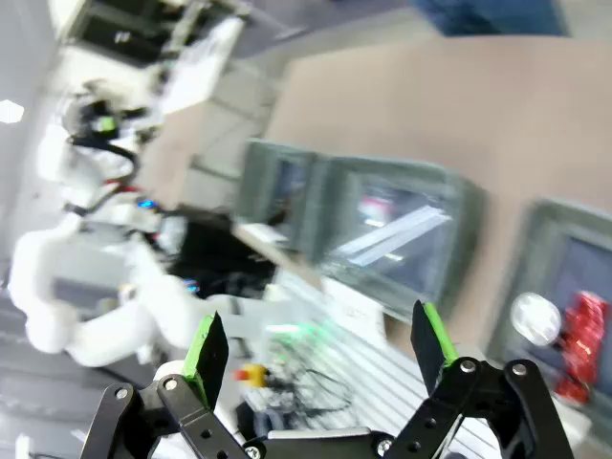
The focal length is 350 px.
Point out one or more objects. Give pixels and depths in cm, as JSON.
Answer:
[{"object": "silver-topped can", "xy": [535, 318], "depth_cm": 34.2}, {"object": "red can", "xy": [579, 335], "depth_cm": 30.8}, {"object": "CAN basket", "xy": [535, 240], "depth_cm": 37.4}]

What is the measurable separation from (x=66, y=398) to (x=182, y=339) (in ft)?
9.163

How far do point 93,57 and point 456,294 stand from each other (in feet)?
18.373

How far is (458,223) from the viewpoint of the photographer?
1.448 feet

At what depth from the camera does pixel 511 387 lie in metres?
0.087

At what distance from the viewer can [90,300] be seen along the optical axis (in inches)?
167.29

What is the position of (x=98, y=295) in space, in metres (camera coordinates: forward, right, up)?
(4.456, -3.079, -0.857)

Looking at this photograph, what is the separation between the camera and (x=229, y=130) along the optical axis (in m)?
2.840

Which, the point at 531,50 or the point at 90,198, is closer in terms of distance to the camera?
the point at 531,50

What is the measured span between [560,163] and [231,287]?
2.259 metres

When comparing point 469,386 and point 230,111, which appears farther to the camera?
point 230,111

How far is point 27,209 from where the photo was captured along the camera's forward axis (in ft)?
13.089

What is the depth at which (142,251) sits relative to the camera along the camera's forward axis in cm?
218.2

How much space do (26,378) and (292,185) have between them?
10.625 ft

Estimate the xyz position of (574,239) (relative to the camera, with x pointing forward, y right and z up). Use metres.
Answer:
(0.365, 0.354, -0.003)

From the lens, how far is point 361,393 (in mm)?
750

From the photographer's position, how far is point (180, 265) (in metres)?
1.946
